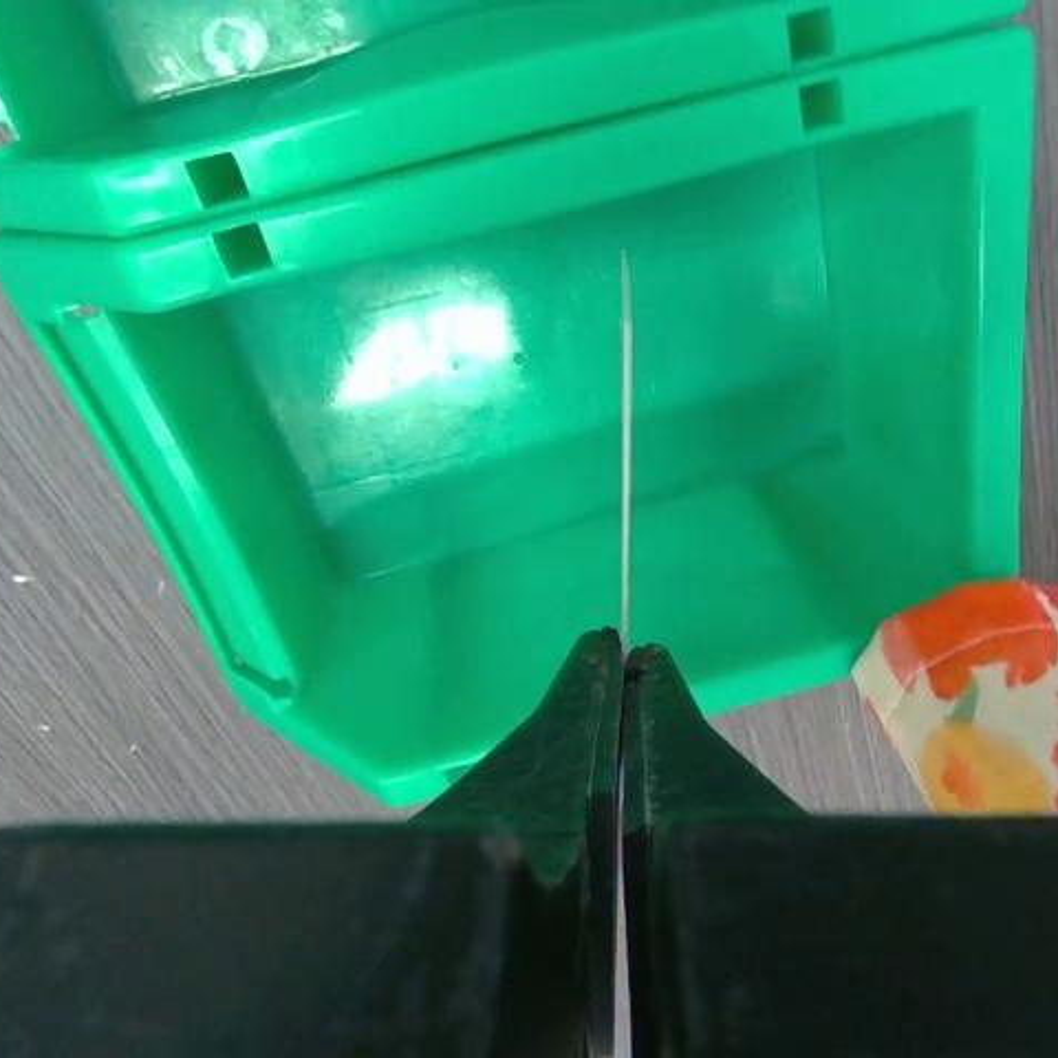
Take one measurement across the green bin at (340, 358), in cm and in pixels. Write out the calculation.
True size ≈ 18.2 cm
Edges: (153, 528), (1018, 350)
Apparent size = √((1018 - 153)² + (528 - 350)²) = 883 px
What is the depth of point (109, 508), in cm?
23.6
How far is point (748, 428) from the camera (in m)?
0.258
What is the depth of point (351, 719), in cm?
21.1
